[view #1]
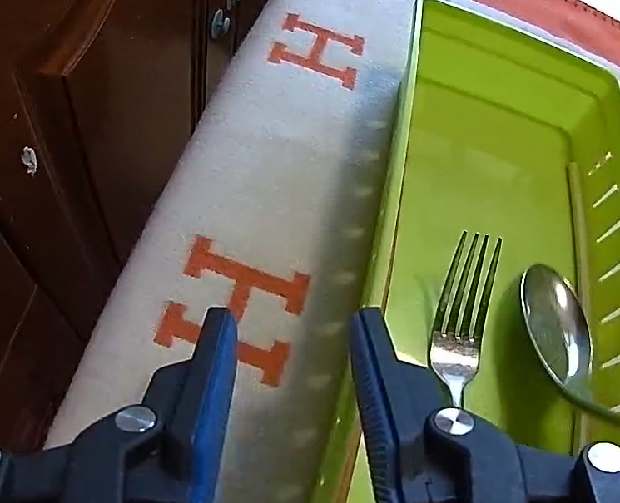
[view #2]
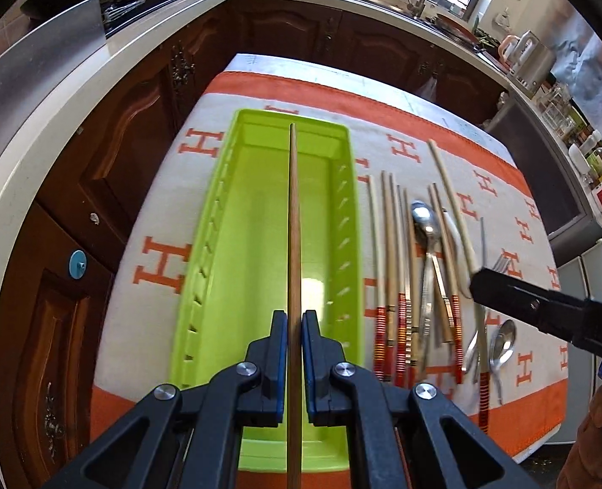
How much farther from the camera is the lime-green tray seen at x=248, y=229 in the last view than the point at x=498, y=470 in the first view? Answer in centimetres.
15.8
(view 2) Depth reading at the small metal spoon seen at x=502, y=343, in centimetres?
23.2
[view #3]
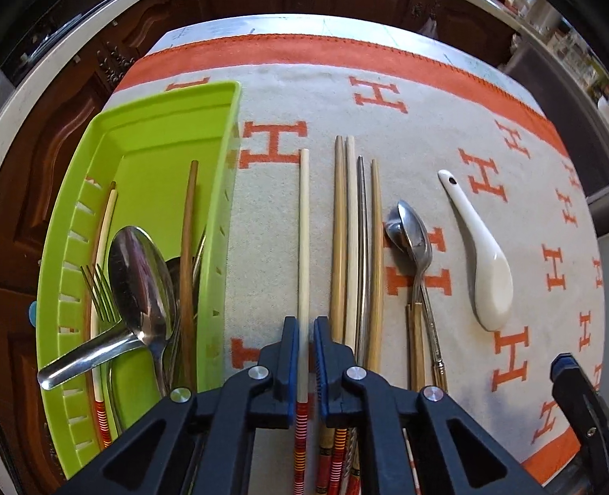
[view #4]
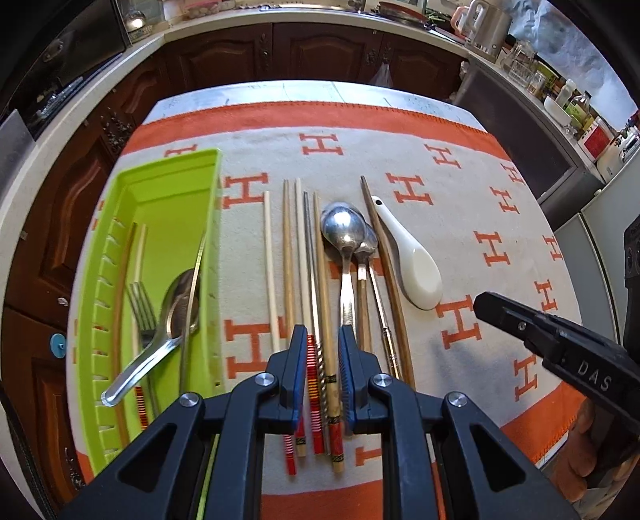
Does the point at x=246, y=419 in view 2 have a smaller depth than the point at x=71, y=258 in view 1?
yes
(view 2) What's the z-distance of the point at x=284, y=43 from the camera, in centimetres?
69.3
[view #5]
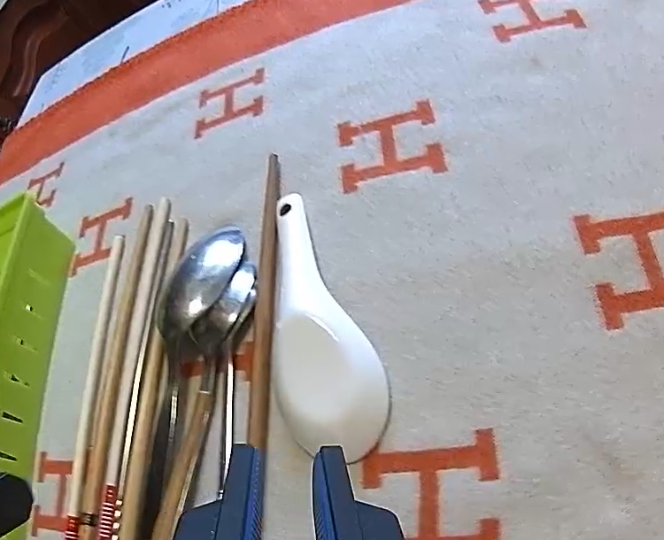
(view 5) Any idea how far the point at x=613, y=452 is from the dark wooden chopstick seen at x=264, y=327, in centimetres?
13.8
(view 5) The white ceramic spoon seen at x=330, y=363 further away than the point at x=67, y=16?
no
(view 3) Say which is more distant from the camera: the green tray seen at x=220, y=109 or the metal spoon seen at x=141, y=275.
green tray
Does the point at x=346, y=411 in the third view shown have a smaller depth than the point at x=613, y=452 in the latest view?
yes
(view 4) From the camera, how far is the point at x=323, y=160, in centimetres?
25.7
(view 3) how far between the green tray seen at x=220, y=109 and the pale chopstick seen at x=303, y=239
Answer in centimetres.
9.7
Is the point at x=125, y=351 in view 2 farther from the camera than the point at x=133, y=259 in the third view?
yes
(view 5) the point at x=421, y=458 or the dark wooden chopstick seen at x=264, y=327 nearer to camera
point at x=421, y=458
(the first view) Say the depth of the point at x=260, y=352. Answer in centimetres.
17.9
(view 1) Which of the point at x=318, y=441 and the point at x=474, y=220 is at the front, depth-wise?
point at x=318, y=441
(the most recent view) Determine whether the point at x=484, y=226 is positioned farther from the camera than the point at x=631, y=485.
yes
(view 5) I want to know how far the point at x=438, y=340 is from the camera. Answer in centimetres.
18.7
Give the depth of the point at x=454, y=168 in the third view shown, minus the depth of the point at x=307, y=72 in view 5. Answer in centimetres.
-12.8
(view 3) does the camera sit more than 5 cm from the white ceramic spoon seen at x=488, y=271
yes
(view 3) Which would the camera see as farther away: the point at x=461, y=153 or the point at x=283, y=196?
point at x=461, y=153
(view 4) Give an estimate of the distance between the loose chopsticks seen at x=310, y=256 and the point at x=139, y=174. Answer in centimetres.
19.3
